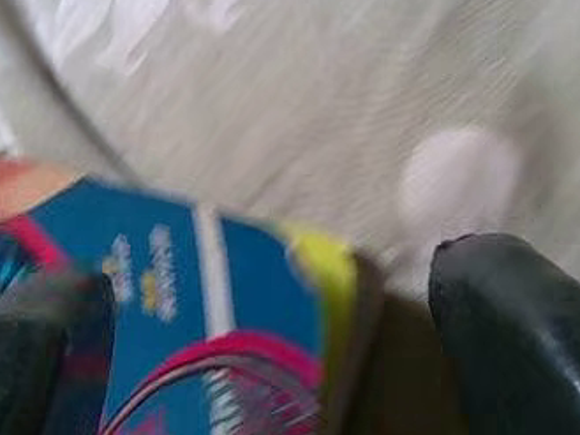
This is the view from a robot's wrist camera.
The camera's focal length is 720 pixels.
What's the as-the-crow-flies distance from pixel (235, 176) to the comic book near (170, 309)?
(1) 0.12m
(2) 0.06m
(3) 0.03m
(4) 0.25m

3

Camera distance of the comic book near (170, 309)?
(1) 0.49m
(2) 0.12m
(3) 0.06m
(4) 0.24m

2

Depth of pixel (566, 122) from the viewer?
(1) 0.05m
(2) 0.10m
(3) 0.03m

2

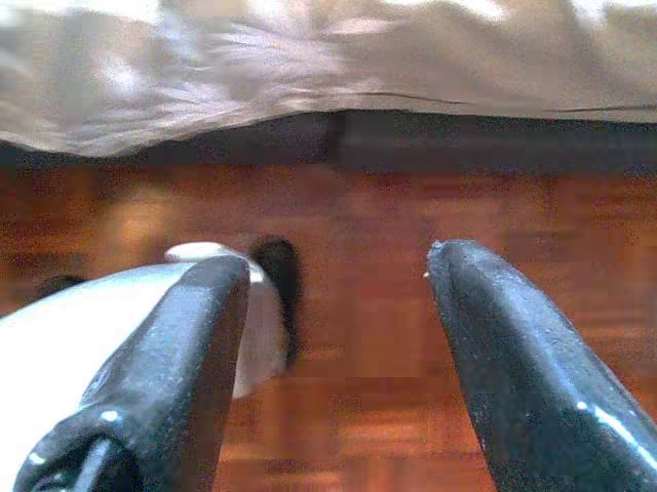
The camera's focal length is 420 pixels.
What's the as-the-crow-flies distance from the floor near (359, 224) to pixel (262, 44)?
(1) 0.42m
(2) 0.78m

1

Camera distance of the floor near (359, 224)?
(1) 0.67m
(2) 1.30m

1

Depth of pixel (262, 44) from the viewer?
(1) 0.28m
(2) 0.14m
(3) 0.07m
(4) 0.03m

1

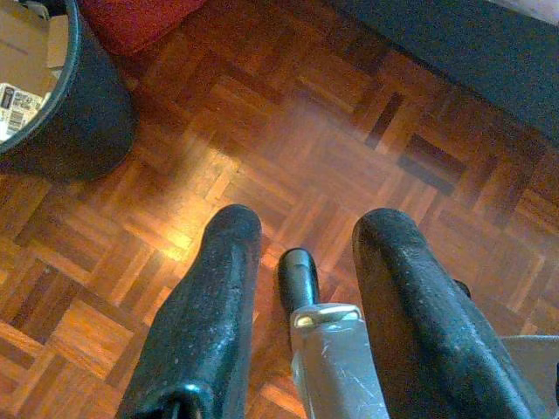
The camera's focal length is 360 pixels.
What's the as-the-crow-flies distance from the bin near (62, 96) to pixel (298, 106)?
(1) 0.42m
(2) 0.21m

1

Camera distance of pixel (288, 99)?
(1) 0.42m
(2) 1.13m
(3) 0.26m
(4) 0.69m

4

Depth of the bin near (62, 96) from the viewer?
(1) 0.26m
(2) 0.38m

2

